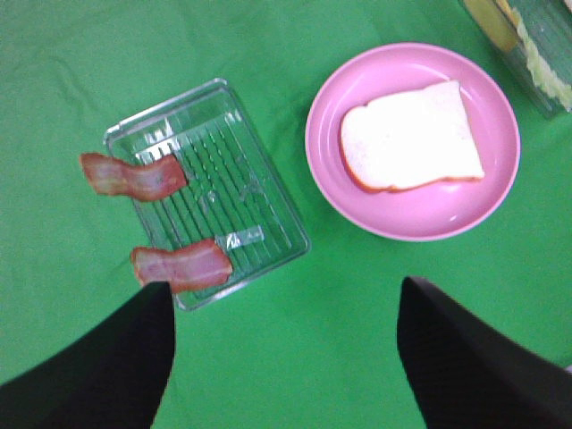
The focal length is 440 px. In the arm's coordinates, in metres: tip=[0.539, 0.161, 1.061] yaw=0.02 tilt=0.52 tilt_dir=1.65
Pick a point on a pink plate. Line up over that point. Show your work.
Pink plate: pixel (438, 210)
Spot straight below the gripper: (286, 277)
Offset right in the image ≈ 0.153 m
Offset up in the image ≈ 0.069 m
Image right, in the arm's axes = (cos(yaw), sin(yaw)) = (cos(0.02), sin(0.02)) = (1.000, 0.020)
Image up, in the arm's axes = (-sin(yaw), cos(yaw)) = (-0.020, 1.000)
Move = offset right × image right + offset up × image up = 0.153 × (1.000, 0.020) + 0.069 × (-0.020, 1.000) = (0.152, 0.072) m
New position = tip + move = (0.539, 0.161) + (0.152, 0.072) = (0.691, 0.233) m
Length of the move = √(0.152² + 0.072²) = 0.168 m
Lined up before the move (within 0.02 m)? 0.168 ≥ 0.02, so no
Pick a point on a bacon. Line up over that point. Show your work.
Bacon: pixel (152, 182)
Spot straight below the gripper: (286, 277)
Offset right in the image ≈ -0.141 m
Offset up in the image ≈ 0.096 m
Image right, in the arm's axes = (cos(yaw), sin(yaw)) = (cos(0.02), sin(0.02)) = (1.000, 0.020)
Image up, in the arm's axes = (-sin(yaw), cos(yaw)) = (-0.020, 1.000)
Move = offset right × image right + offset up × image up = -0.141 × (1.000, 0.020) + 0.096 × (-0.020, 1.000) = (-0.143, 0.093) m
New position = tip + move = (0.539, 0.161) + (-0.143, 0.093) = (0.396, 0.254) m
Length of the move = √((-0.143)² + 0.093²) = 0.171 m
Lined up before the move (within 0.02 m)? 0.171 ≥ 0.02, so no
